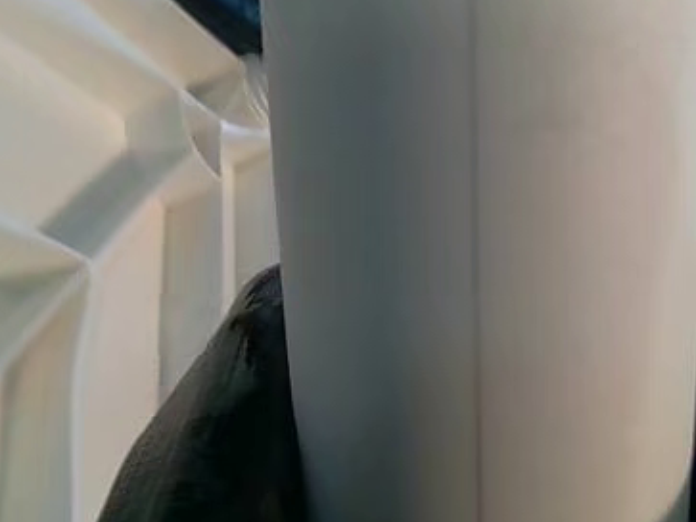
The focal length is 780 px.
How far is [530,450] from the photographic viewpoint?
2.18 inches

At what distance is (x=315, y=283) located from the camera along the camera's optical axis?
0.061m

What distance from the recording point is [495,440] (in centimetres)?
5.6

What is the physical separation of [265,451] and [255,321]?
15mm

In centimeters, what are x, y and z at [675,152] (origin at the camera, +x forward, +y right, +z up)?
(5.6, 2.4, 0.8)

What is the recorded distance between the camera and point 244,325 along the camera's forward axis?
0.240ft

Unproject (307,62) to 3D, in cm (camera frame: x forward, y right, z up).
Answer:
(6.0, -0.3, 1.5)

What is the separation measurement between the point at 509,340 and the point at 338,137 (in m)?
0.019

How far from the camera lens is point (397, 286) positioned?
5.6 cm

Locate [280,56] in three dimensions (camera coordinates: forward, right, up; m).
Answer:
(0.062, -0.005, 0.016)

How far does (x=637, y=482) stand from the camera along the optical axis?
5.7 cm

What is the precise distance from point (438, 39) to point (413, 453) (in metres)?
0.030

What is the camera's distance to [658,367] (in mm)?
57

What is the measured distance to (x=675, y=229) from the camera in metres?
0.056

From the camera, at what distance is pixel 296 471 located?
0.064 meters
